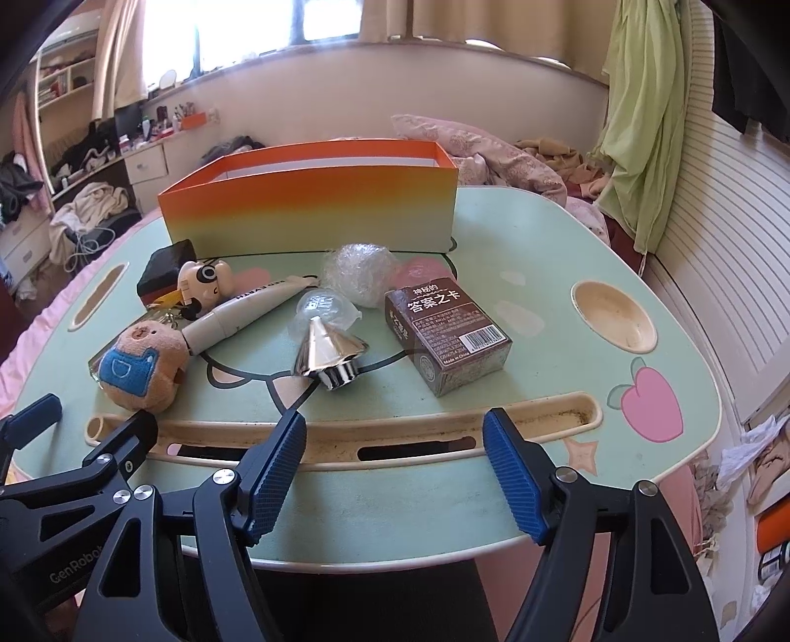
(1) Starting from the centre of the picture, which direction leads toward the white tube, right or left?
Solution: left
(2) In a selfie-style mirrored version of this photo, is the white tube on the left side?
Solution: no
